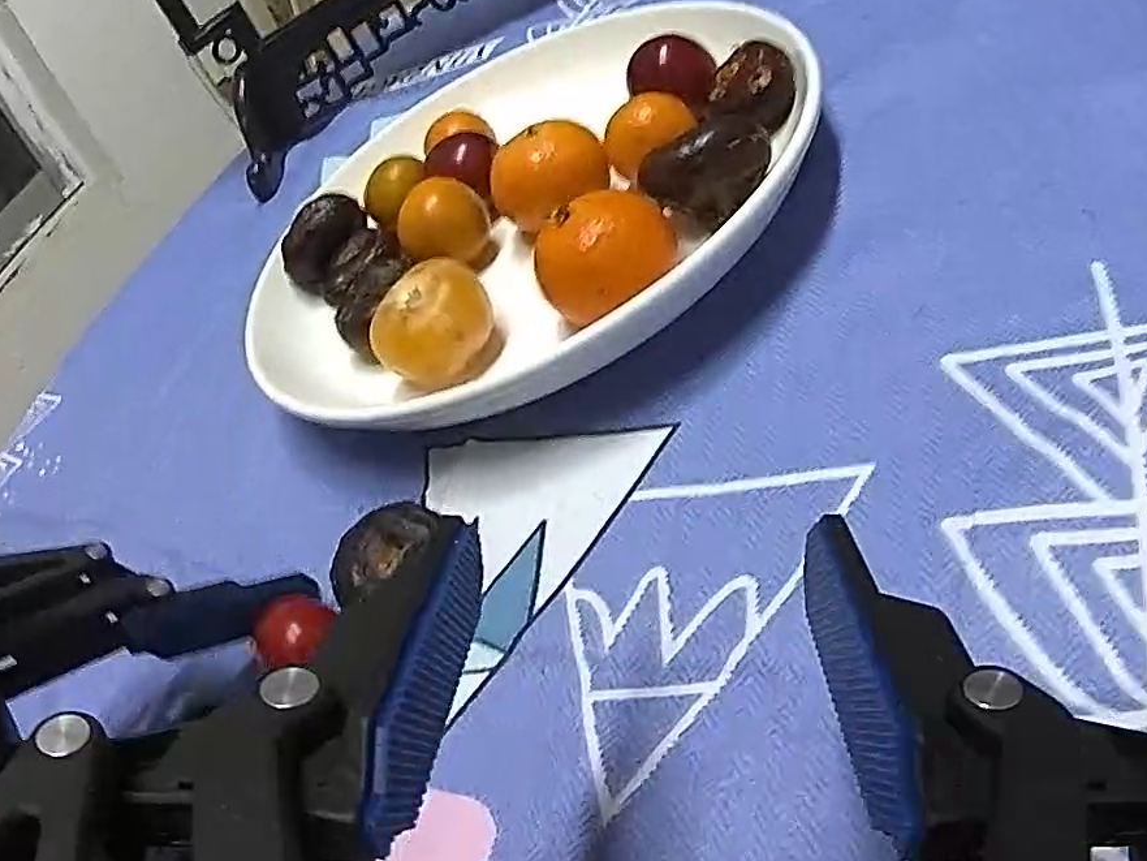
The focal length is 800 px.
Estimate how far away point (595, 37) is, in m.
0.39
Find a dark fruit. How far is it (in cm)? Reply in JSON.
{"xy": [326, 218], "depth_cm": 33.3}
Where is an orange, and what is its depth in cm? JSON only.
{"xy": [600, 248], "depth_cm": 23.6}
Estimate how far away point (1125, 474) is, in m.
0.16
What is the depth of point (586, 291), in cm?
23.9
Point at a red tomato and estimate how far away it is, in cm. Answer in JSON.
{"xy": [297, 624], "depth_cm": 19.2}
